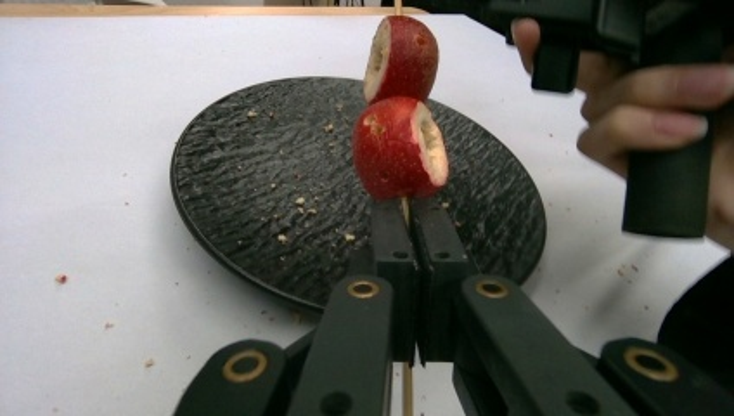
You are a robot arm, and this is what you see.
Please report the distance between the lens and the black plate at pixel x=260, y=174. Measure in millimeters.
208 millimeters
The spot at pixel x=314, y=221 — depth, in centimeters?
19.2 centimeters
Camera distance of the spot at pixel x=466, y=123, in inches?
10.9 inches
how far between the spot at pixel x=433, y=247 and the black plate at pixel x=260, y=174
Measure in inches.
5.9 inches
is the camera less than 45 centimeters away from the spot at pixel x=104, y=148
yes
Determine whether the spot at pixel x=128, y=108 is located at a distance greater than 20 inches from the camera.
no
